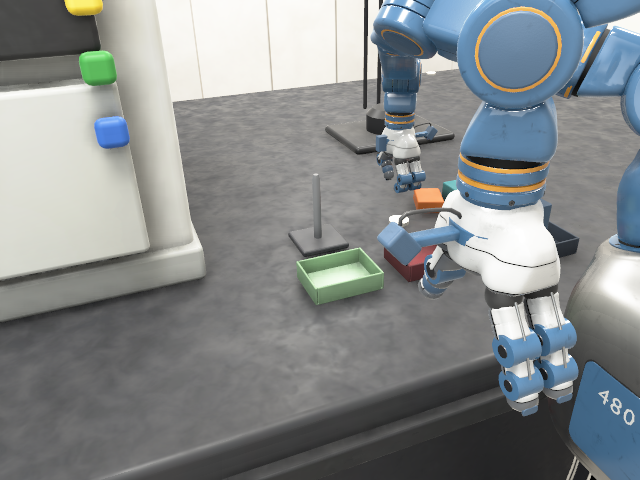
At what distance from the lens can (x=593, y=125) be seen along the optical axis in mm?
1773

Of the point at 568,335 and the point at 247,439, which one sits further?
the point at 247,439

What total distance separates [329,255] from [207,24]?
8.538 ft

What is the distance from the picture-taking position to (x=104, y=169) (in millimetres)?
812

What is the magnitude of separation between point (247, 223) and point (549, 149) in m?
0.93

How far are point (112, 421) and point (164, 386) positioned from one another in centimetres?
8.2

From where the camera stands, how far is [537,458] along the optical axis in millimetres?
1285

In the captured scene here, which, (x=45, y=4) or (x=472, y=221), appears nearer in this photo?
(x=472, y=221)

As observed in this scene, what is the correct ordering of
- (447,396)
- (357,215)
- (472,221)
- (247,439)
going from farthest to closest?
1. (357,215)
2. (447,396)
3. (247,439)
4. (472,221)

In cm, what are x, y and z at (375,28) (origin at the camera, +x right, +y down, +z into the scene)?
(7.6, -28.9, 73.6)

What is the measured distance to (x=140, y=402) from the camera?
28.97 inches

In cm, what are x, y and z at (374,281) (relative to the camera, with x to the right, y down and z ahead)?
(9.6, 7.3, 94.7)

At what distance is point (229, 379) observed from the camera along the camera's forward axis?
0.77 m

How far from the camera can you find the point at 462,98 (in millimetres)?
2128

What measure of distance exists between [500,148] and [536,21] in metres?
0.08

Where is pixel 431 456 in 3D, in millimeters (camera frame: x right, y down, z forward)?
(232, 451, 1122)

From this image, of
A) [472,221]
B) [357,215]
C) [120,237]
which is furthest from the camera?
[357,215]

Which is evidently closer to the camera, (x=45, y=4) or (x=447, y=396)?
(x=45, y=4)

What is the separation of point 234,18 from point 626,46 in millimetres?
2968

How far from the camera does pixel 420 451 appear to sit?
1100 mm

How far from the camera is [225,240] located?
1.14 metres

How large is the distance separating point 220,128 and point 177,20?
158.4 cm

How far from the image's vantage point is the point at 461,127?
179.3 cm
